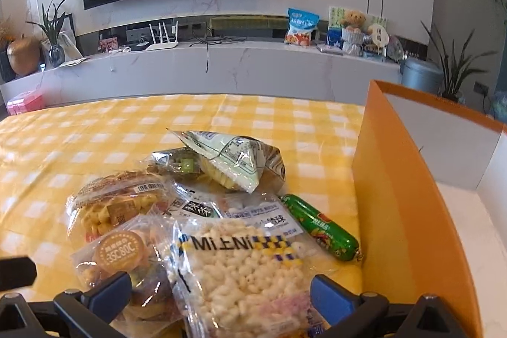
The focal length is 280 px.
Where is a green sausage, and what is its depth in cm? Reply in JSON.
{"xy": [330, 235], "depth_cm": 23.3}
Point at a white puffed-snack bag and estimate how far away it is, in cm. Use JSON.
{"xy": [241, 285], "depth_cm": 15.0}
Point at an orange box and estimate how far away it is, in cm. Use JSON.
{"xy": [437, 170], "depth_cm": 28.6}
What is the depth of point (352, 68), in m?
1.375
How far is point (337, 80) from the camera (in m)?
1.450
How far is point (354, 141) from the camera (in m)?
0.378
